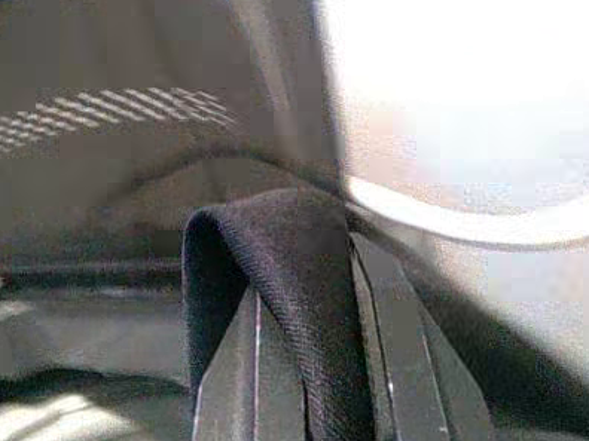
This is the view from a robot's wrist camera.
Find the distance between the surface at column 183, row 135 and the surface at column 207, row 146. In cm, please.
~2.2 cm
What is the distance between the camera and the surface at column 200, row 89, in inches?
~16.2 in
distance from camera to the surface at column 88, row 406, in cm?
~55.2 cm
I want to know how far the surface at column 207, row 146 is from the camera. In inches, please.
~17.0 in
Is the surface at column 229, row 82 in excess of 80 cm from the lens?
no
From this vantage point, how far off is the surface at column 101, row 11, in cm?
~41.0 cm
